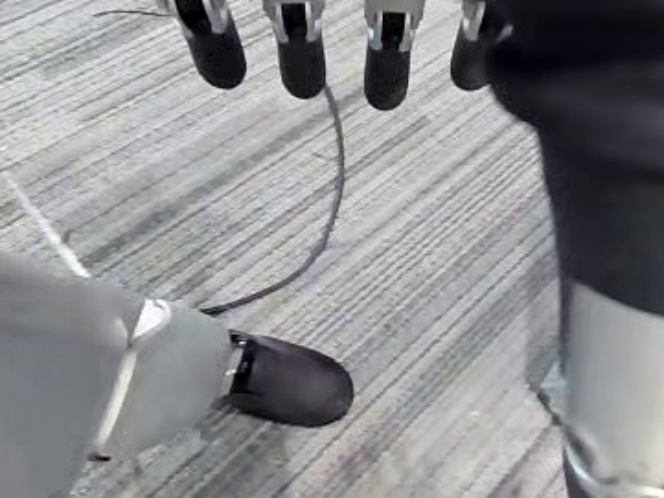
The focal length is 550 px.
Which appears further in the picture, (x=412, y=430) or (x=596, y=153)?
(x=412, y=430)

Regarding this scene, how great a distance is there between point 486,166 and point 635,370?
22.43 inches

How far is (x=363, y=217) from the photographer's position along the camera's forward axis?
58.8 centimetres

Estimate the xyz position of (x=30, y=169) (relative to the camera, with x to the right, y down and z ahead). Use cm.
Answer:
(-28.1, -7.6, 54.7)

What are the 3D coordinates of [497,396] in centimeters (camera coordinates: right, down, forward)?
(16.7, 14.8, 56.2)

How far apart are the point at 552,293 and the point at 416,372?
18.4 centimetres

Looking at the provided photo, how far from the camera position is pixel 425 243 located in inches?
23.35

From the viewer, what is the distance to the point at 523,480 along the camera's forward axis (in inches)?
21.38

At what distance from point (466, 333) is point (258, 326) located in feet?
0.693

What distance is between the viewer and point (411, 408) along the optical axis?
543 mm

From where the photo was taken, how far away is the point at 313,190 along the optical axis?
1.923 ft

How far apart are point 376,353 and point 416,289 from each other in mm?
79

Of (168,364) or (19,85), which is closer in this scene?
(168,364)

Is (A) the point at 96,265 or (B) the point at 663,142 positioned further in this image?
(A) the point at 96,265

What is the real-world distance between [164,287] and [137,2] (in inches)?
12.51

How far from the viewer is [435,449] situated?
1.761 ft

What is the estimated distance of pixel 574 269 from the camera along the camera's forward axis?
0.291 ft

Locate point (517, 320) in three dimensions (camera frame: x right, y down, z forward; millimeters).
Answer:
(199, 77, 589)

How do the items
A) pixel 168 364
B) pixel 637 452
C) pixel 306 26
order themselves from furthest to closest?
pixel 168 364, pixel 306 26, pixel 637 452

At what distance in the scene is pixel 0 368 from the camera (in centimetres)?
17.7

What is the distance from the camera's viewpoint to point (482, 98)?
2.156 ft

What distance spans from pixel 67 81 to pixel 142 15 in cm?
10.8

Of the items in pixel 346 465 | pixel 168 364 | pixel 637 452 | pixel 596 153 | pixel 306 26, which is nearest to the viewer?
pixel 596 153
